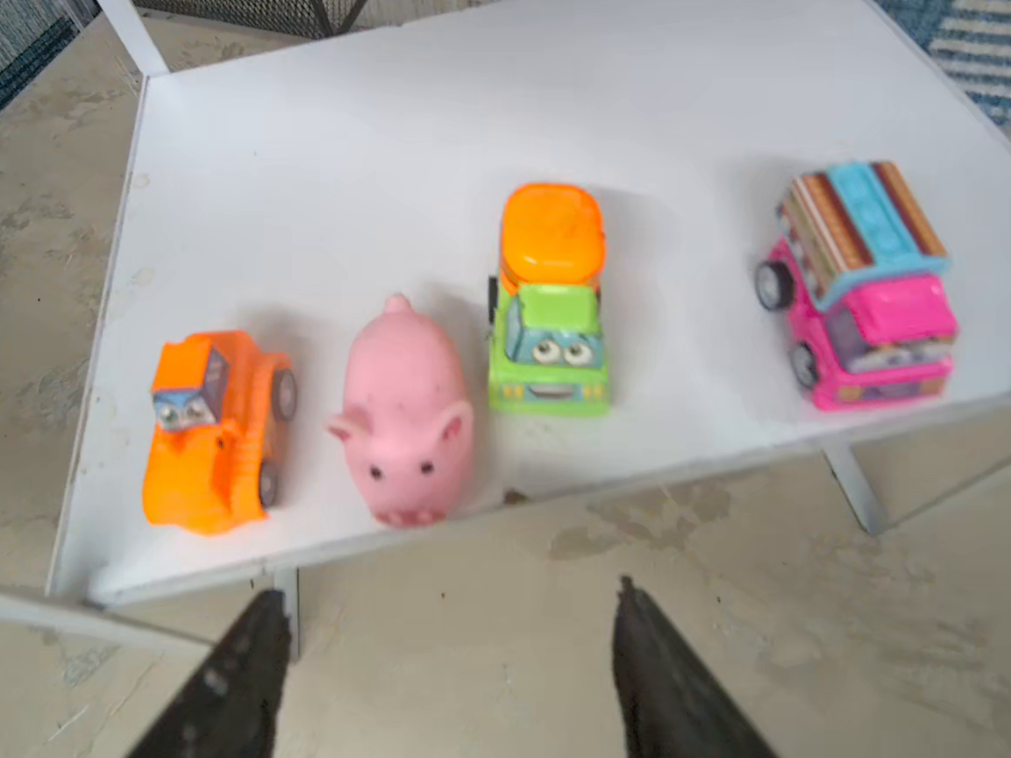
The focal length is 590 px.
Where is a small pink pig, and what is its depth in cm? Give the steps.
Location: (404, 424)
Opposite edges: (362, 330), (451, 509)
Span in pixels = sqrt((451 - 362)^2 + (509 - 330)^2) = 200 px
Real span ≈ 4.5 cm
Depth = focal length * real span / span in pixels = 590 * 4.5 / 200 = 13.3 cm
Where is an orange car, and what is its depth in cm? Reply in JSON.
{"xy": [224, 391], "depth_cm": 14.3}
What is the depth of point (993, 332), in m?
0.152
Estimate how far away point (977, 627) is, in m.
0.255
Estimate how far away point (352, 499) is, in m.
0.150
